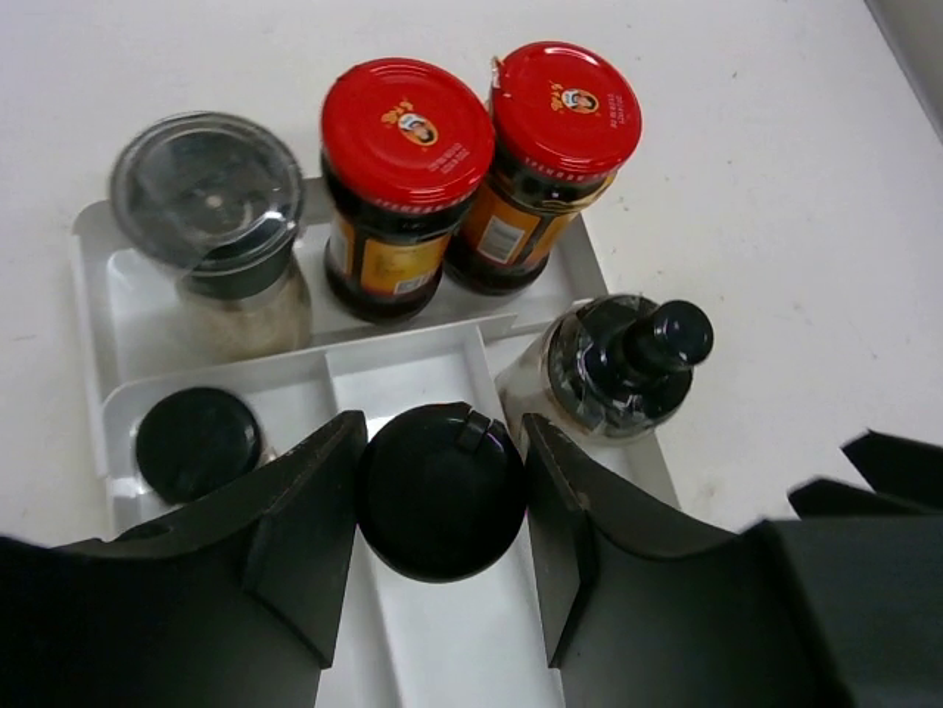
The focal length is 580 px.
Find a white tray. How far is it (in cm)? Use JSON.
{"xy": [97, 264], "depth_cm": 29.6}
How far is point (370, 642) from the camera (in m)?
0.28
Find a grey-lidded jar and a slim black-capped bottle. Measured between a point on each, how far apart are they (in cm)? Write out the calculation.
Grey-lidded jar: at (208, 191), depth ≈ 19.2 cm
Slim black-capped bottle: at (444, 494), depth ≈ 12.9 cm
Difference across the image ≈ 11.9 cm
Depth difference = 19.2 - 12.9 = 6.3 cm
Distance = sqrt(difference across the image^2 + depth difference^2) = sqrt(11.9^2 + 6.3^2) = 13.5 cm
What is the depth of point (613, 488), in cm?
9.2
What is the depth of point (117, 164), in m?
0.19
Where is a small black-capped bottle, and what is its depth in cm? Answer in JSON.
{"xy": [196, 443], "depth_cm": 19.1}
